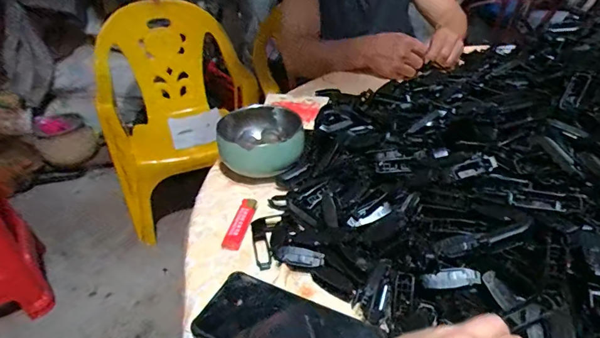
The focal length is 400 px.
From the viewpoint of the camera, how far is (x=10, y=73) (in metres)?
1.681

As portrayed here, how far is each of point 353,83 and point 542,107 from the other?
1.452ft

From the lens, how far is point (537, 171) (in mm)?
380

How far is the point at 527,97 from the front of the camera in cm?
44.3

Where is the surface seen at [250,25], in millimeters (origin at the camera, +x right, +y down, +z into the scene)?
(-268, -770, 2171)

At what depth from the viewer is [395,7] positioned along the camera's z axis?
113.1 cm

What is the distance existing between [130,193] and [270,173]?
108.7 cm

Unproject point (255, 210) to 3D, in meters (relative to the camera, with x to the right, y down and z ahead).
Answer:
(-0.056, 0.052, 0.507)

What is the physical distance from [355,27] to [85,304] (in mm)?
1263

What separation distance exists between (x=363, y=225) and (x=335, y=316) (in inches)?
3.92

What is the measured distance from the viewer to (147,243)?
1626mm

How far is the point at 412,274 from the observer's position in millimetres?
364

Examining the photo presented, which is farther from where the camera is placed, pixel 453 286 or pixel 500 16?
pixel 500 16

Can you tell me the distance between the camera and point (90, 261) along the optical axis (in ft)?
5.240

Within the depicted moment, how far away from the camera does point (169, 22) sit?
1.535 m

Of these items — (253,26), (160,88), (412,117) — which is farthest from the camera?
(253,26)

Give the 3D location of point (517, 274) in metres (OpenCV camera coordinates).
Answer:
(0.181, 0.088, 0.337)

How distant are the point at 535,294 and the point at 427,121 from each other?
22.3 centimetres

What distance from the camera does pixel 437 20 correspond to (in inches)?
43.57

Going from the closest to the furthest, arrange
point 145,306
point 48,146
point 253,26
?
1. point 145,306
2. point 48,146
3. point 253,26

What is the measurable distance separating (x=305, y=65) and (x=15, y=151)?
1.618m

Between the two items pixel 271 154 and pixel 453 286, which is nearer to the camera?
pixel 453 286

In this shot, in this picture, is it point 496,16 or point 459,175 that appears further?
point 496,16
